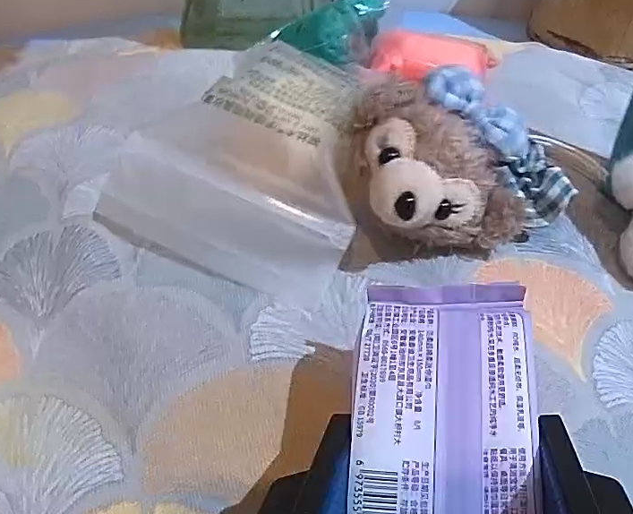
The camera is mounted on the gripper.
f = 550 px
Is the camera closer to the patterned tablecloth at (1,318) than to the purple tissue pack at (444,461)? Answer yes or no.
No.
how far away is the spot at pixel (321,457) from the camera in this shot
Answer in inches.
3.9 inches.
Need to know the nearer one: the spot at pixel (188,45) or the spot at pixel (345,86).
The spot at pixel (345,86).
Would you say the spot at pixel (383,398) or the spot at pixel (240,83) is farther from the camera?
The spot at pixel (240,83).
depth from camera for the spot at pixel (380,431)
Answer in inches.
4.0 inches.
Please tell me the depth of the spot at pixel (519,317) as seen from the camera. Answer in inches.
4.6 inches.
Not the pixel distance, the real one: how far is the patterned tablecloth at (1,318) from the spot at pixel (188,45) (inches)?
7.8 inches.
